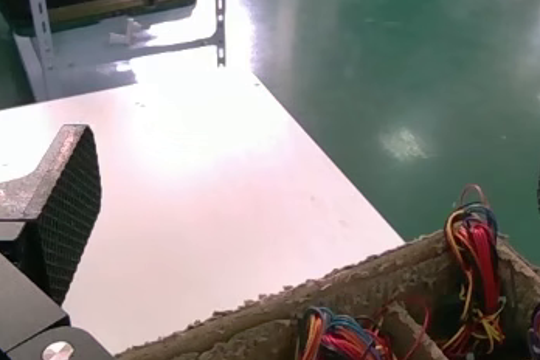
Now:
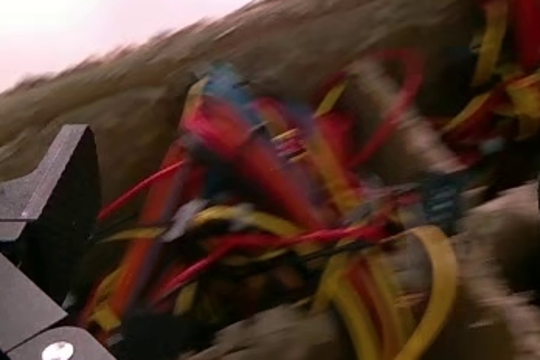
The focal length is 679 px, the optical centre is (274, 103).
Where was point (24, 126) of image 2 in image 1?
[217, 339]
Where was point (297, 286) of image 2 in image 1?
out of view
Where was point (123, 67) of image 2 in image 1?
[271, 305]
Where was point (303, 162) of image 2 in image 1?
out of view
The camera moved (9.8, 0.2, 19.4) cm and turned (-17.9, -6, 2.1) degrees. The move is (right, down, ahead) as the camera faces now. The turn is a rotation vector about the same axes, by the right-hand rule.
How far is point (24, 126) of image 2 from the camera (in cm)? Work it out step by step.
Match in image 1: (217, 339)
Lens distortion: small
With the camera's turn undone = (217, 339) rotated by (17.9, 6, -2.1) degrees = (294, 118)
Disparity in x = 294 - 24 = 270 px
Pixels from centre = 294 - 274 = 20 px
Depth = (focal length · move right - pixels from centre · move ahead) / disparity = (679 · 9.8 - 20 · 19.4) / 270 = (6654.2 - 388) / 270 = 6266.2 / 270 = 23.2 cm
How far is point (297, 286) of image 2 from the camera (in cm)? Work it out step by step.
Match in image 1: out of view, so can't triangulate
Depth ≈ 22.0 cm
